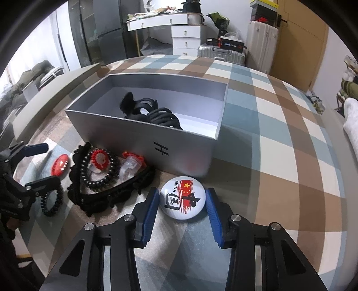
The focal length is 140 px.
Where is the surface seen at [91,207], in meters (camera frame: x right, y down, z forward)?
(-0.091, 0.051, 0.108)

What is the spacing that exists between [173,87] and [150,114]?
0.187 ft

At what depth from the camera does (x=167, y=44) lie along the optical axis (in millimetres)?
1520

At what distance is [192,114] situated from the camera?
0.622ft

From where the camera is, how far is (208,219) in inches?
4.56

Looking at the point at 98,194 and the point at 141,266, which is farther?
the point at 98,194

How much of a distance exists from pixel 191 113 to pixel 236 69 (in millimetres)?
311

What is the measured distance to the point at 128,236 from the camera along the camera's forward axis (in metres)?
0.061

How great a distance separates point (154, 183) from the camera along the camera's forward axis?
0.453ft

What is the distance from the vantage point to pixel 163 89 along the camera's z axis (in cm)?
17.2

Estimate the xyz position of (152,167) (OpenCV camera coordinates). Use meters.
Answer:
(-0.032, 0.012, 0.140)

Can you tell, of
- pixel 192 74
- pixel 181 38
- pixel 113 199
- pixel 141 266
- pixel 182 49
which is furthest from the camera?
pixel 182 49

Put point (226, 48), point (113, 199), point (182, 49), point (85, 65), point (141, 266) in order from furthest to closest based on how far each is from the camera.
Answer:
point (85, 65) > point (182, 49) > point (226, 48) > point (113, 199) > point (141, 266)

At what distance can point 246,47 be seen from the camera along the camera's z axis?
1001 millimetres

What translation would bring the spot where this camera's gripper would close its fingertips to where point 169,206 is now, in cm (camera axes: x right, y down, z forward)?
(-1.3, 0.8, -1.4)

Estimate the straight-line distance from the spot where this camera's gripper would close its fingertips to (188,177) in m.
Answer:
0.016

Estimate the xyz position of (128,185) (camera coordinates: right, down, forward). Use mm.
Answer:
(-53, 29, 125)

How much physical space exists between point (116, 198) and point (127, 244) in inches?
2.90

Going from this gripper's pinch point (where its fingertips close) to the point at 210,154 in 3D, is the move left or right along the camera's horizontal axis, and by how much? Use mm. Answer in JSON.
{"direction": "right", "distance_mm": 19}

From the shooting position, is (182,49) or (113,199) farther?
(182,49)

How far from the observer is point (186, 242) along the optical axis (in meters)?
0.104

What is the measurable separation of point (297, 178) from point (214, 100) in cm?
15.4

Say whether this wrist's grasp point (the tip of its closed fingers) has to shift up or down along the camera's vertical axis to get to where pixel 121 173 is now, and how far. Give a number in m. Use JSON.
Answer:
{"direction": "up", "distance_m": 0.019}

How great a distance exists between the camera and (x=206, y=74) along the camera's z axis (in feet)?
0.991

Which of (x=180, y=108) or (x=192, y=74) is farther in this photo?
(x=192, y=74)

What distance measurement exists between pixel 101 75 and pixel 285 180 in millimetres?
534

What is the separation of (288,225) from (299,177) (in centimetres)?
7.0
